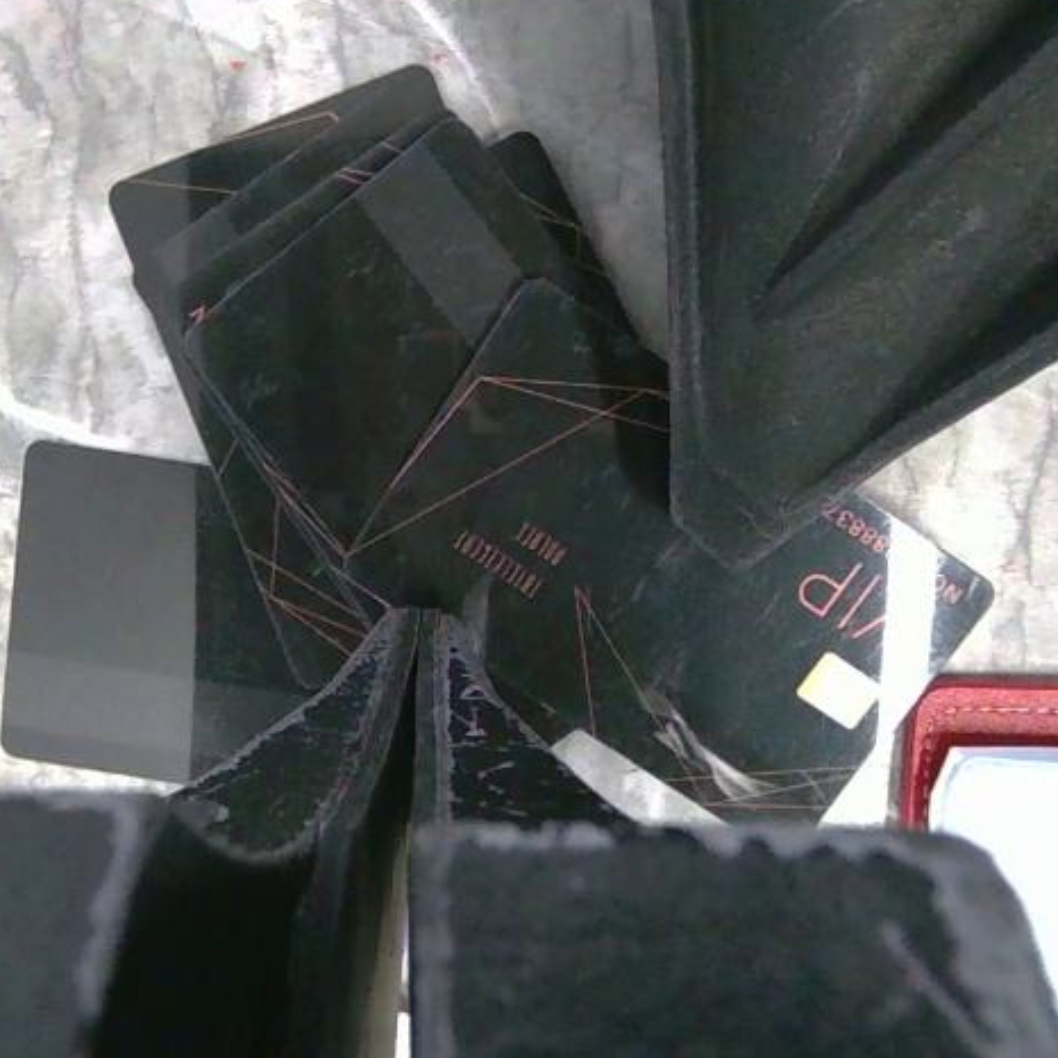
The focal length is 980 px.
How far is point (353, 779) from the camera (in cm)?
8.4
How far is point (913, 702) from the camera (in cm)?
15.8
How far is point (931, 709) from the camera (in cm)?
15.7
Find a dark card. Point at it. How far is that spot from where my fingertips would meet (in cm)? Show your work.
Where the fingertips would meet: pixel (422, 634), depth ≈ 14.9 cm
Dark card: pixel (148, 670), depth ≈ 16.1 cm
Ahead = object depth - fingertip depth = 16.1 - 14.9 = 1.2 cm
Right of the fingertips ≈ -4.6 cm
Down from the fingertips ≈ 0.8 cm
Total distance = √(ahead² + right² + down²) = √(1.2² + (-4.6)² + 0.8²) = 4.8 cm
